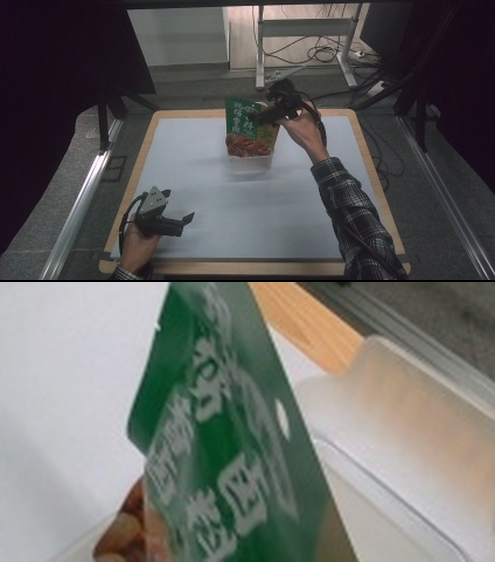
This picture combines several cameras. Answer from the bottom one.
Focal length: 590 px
From the packet at (x=237, y=522) to the spot at (x=1, y=329) it is 337 millimetres.
The distance from the tub at (x=406, y=429) to the spot at (x=221, y=495) is 196 millimetres.
Of the pair the tub at (x=406, y=429) and the packet at (x=237, y=522), the one farther out is the tub.
The direct distance between the spot at (x=387, y=392) and the spot at (x=355, y=503) works out to 71 millimetres.
Of the spot at (x=1, y=329) and the spot at (x=221, y=495), the camera is closer to the spot at (x=221, y=495).
distance from the spot at (x=74, y=552) to the spot at (x=142, y=530) is roughly 35 millimetres
